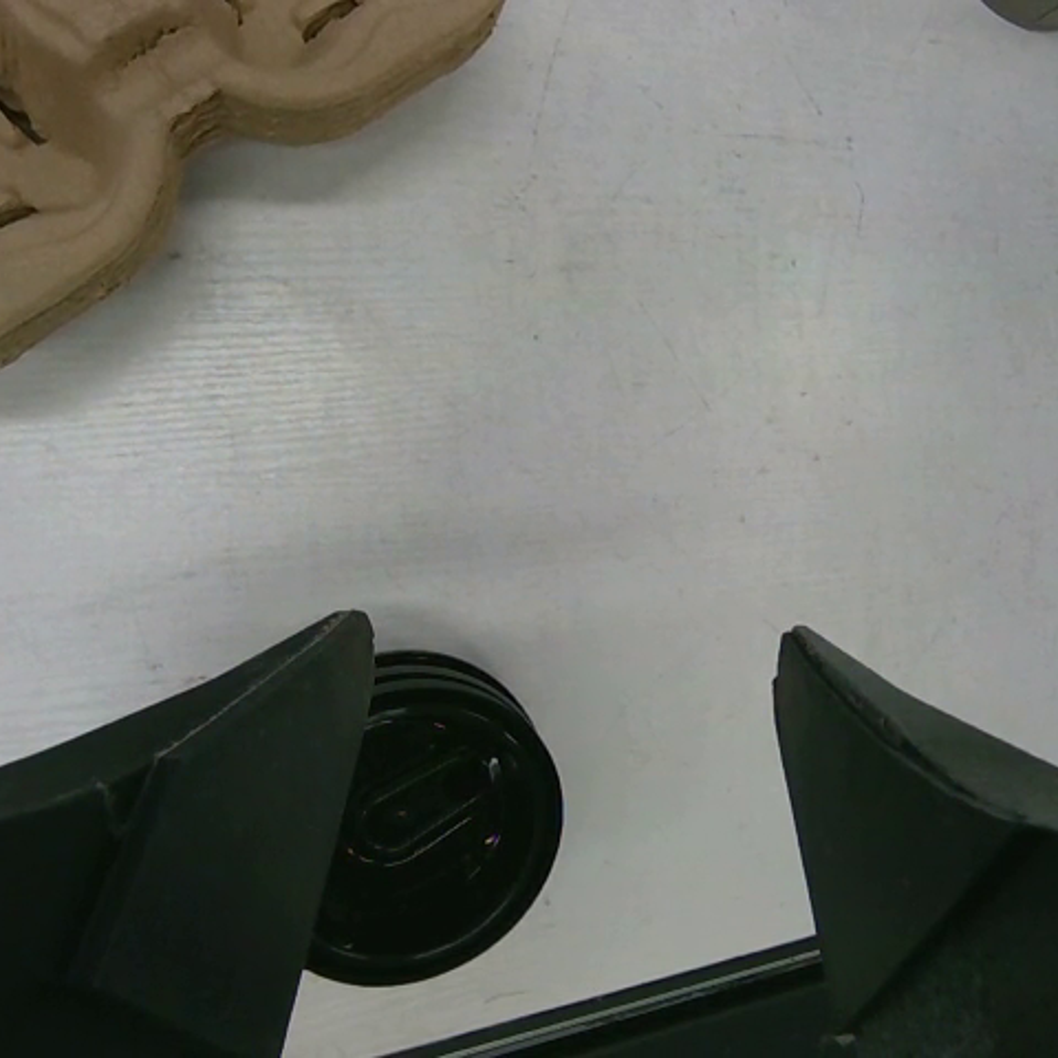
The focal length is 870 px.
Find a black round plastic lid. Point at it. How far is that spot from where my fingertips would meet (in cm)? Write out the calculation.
Where the fingertips would meet: at (570, 638), depth ~ 14.9 cm
Black round plastic lid: at (455, 814), depth ~ 26.0 cm
Ahead = object depth - fingertip depth = 26.0 - 14.9 = 11.1 cm
Right of the fingertips ~ -3.8 cm
Down from the fingertips ~ 6.6 cm
Distance = sqrt(ahead**2 + right**2 + down**2) = sqrt(11.1**2 + (-3.8)**2 + 6.6**2) = 13.5 cm
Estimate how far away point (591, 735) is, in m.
0.31
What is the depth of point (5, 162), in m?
0.22
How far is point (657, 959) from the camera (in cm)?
32.9
